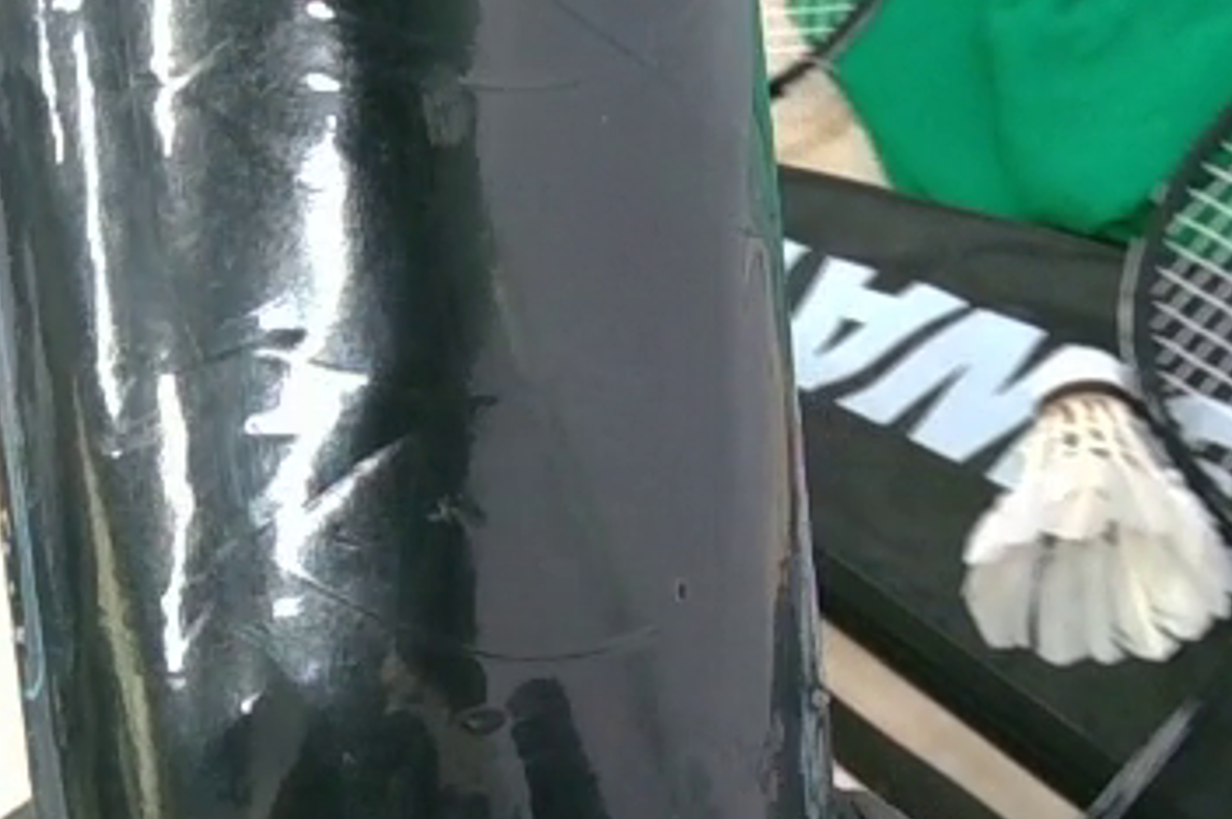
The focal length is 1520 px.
| the shuttlecock at x=1100, y=561 width (real) (cm) | 6.1 |
| the shuttlecock at x=1100, y=561 camera range (cm) | 39.4 |
| the tube at x=358, y=61 distance from lens (cm) | 9.6 |
